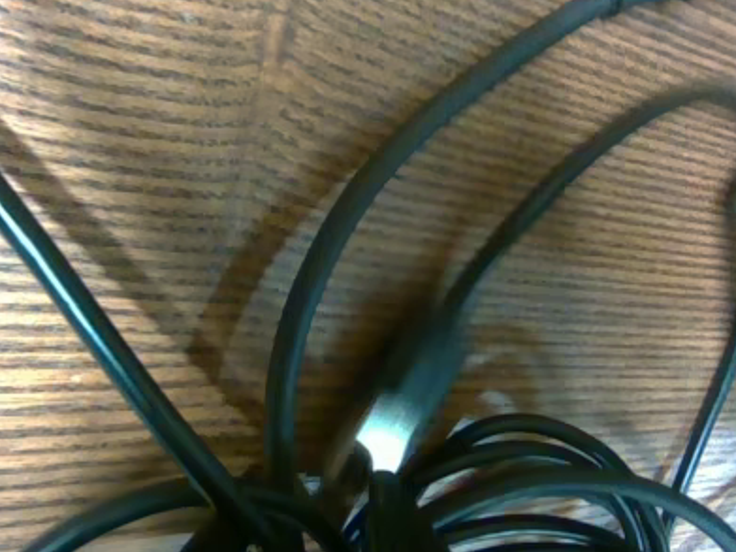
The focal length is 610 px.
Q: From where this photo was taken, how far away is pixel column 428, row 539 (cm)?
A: 7.0 centimetres
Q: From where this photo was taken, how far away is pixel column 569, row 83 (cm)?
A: 10.0 centimetres
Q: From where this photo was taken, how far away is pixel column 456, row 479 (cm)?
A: 11.7 centimetres
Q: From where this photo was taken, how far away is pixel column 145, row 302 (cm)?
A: 7.7 centimetres
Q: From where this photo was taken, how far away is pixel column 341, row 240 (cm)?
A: 8.6 centimetres
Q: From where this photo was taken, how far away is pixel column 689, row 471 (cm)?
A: 15.9 centimetres
